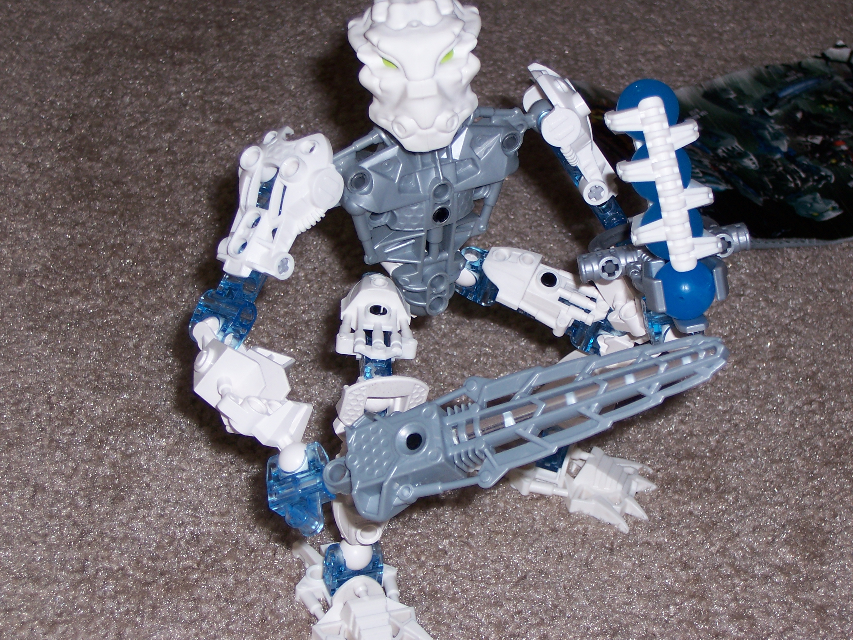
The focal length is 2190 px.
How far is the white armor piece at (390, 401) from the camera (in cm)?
61.4
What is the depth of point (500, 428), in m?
0.585
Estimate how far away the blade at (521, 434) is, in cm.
59.2
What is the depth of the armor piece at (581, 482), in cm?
65.5
